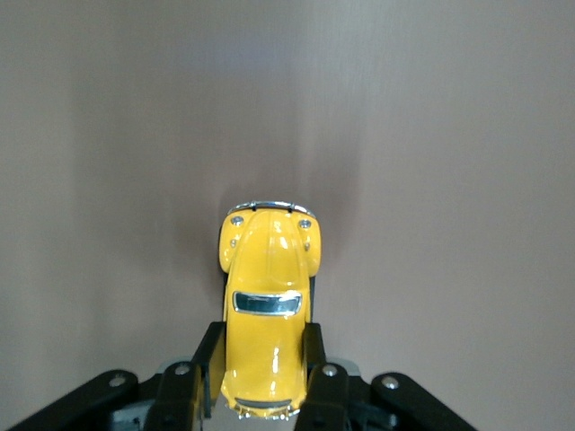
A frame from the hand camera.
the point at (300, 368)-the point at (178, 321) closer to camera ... the point at (300, 368)
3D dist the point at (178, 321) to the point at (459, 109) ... 176 mm
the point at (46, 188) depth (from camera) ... 165 mm
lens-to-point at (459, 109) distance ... 167 mm
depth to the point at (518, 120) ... 169 mm
